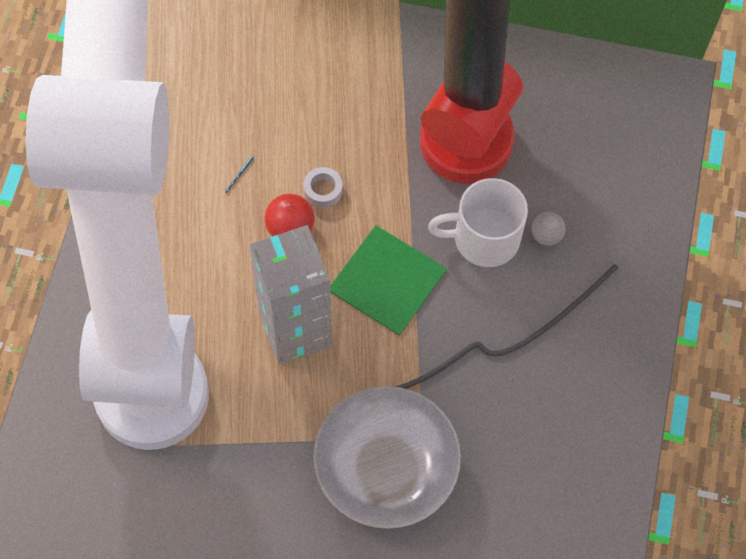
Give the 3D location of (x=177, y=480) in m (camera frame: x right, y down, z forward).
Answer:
(-0.233, 0.239, 1.741)

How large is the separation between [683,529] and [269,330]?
3.745 ft

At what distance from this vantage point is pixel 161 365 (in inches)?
63.31

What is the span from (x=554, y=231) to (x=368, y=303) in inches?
9.87

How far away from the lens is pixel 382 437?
5.779 ft

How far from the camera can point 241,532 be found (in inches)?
67.61

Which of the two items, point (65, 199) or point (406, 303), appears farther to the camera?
point (65, 199)

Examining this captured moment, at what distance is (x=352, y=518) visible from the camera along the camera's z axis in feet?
5.523

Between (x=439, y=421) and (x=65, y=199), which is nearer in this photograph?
(x=439, y=421)

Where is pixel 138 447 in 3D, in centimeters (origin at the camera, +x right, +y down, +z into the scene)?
(-28.0, 20.0, 174.5)

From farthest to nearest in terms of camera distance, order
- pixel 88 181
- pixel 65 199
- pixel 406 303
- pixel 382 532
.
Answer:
1. pixel 65 199
2. pixel 406 303
3. pixel 382 532
4. pixel 88 181

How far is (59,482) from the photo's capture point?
1737 mm

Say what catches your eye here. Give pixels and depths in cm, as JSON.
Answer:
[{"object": "mug", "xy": [487, 222], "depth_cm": 187.9}]

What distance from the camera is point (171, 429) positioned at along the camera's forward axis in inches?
68.06

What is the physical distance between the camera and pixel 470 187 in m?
1.810

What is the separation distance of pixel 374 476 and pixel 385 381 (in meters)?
0.122

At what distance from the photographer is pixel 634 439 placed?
177.1cm

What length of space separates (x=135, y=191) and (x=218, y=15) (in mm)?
703
